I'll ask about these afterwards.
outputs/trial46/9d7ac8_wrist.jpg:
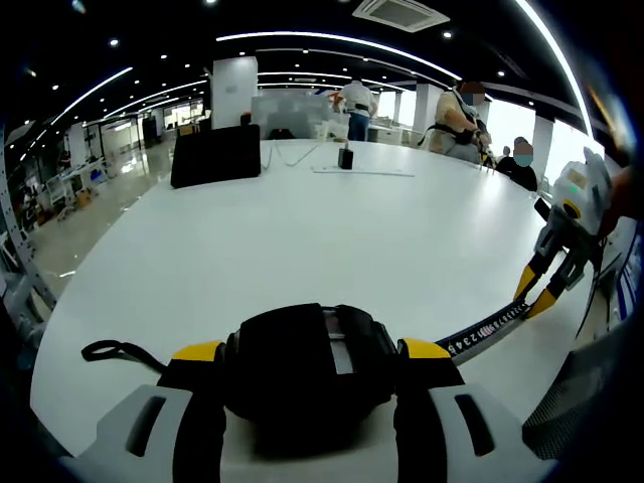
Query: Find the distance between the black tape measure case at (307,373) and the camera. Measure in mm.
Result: 64 millimeters.
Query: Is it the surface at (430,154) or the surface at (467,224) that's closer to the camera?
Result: The surface at (467,224).
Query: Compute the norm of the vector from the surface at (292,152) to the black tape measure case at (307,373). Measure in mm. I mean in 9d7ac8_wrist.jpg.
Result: 780 millimeters.
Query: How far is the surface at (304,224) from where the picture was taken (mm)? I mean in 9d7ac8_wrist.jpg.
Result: 310 millimeters.
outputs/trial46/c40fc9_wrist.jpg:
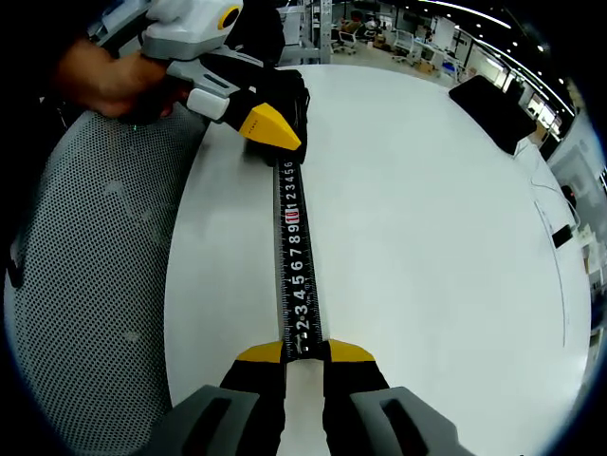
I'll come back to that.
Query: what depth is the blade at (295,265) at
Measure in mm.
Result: 132 millimeters.
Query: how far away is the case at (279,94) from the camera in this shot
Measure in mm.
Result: 152 millimeters.
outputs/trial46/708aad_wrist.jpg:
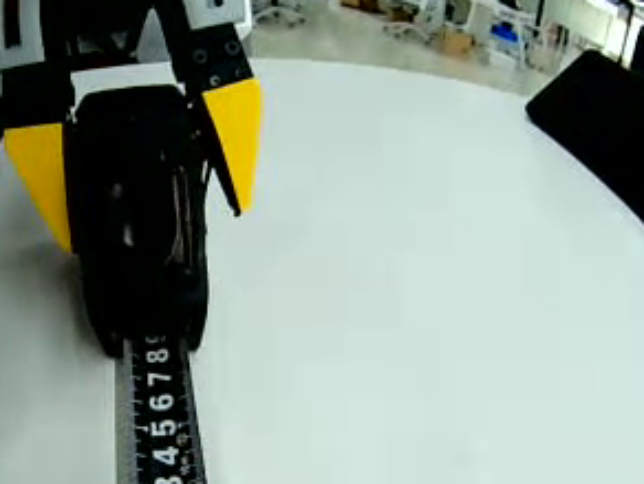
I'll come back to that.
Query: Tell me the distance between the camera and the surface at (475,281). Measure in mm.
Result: 243 millimeters.
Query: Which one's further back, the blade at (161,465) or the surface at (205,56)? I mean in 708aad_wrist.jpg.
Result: The surface at (205,56).
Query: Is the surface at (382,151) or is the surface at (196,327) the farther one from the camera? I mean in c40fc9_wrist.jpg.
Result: The surface at (382,151).
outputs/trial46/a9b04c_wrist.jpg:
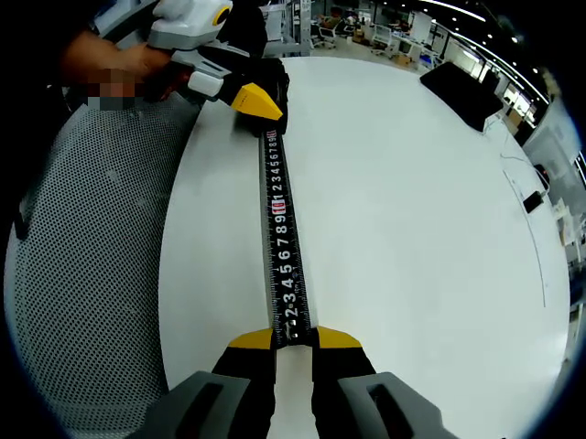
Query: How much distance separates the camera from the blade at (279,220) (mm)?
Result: 143 millimeters.
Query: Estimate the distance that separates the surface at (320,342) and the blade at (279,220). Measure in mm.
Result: 89 millimeters.
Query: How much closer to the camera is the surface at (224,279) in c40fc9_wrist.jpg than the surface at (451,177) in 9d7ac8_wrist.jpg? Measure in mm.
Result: 509 millimeters.
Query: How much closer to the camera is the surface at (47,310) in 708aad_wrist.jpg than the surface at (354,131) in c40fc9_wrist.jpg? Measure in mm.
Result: 45 millimeters.
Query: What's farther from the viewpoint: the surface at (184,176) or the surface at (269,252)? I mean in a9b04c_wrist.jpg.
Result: The surface at (184,176).
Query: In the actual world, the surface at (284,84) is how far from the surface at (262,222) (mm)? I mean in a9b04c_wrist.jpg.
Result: 164 millimeters.
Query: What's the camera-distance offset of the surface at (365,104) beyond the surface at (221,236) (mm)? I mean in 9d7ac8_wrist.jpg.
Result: 2108 millimeters.
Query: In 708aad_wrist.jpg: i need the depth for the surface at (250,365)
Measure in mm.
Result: 174 millimeters.
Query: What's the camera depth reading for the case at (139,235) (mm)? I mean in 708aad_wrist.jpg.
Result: 147 millimeters.
